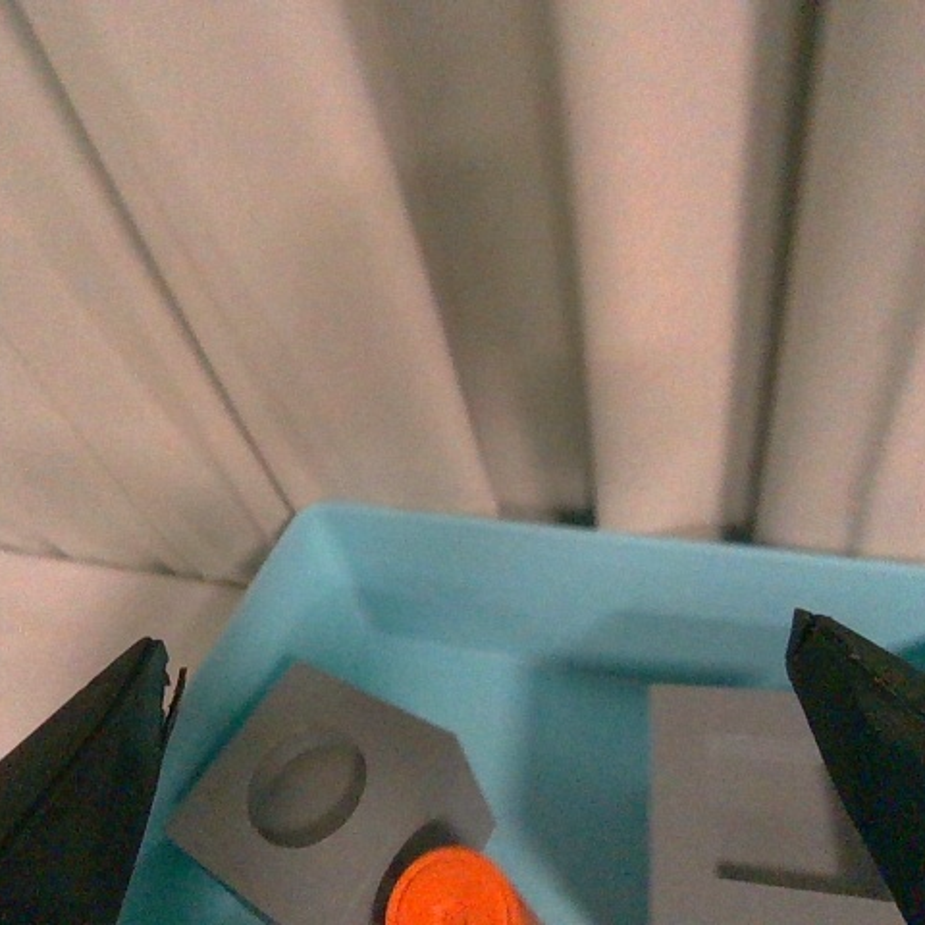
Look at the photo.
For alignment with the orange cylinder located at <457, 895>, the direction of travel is right.
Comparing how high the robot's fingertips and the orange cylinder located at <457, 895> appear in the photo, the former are higher.
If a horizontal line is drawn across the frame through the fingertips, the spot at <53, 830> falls below it.
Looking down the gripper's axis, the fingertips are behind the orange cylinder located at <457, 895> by 7.6 centimetres.
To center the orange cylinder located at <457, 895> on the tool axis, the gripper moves 1.7 centimetres right and 18.4 centimetres down.
